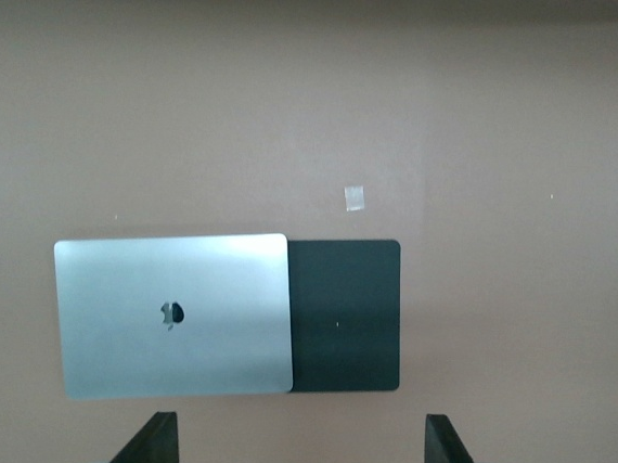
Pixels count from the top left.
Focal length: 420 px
[request] Which half of the photo would a careless crop have to discard to lose the silver laptop, left or right?
[reply] Left
[request] To set a sponge in the same half of the image as the silver laptop, should the robot put it in the left or right half?
[reply] Left
